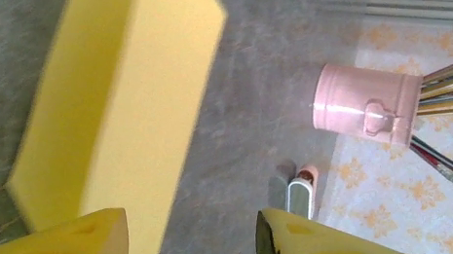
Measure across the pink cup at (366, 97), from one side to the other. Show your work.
Physical size: about 8.5 cm
Opposite edges: (361, 137), (371, 70)
Apparent size = sqrt((371 - 361)^2 + (137 - 70)^2) = 68 px
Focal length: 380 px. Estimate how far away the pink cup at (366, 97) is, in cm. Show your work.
Depth = focal length * physical size / apparent size = 380 * 8.5 / 68 = 47.5 cm
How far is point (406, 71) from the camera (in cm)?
73.4
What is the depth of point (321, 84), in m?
0.49
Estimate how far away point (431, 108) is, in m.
0.46
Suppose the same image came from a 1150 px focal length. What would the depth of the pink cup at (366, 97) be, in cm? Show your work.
Depth = focal length * physical size / apparent size = 1150 * 8.5 / 68 = 143.8 cm
